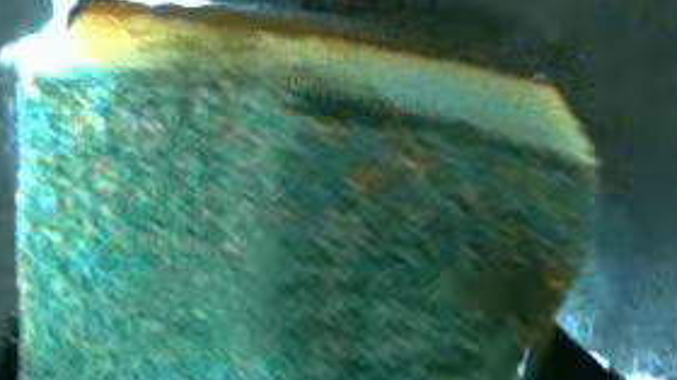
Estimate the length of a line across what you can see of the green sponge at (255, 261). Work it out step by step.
Actual size ~ 5.7 cm
Edges: (18, 261), (583, 261)
Size in the image = 583 - 18 = 565 px
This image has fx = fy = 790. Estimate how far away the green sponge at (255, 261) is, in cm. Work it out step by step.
Distance from the camera = focal length * actual size / size in the image = 790 * 5.7 / 565 = 8.0 cm
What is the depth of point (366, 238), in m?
0.077
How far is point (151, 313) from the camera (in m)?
0.079
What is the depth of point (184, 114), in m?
0.073
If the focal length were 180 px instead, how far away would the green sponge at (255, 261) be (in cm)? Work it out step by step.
Distance from the camera = focal length * actual size / size in the image = 180 * 5.7 / 565 = 1.8 cm
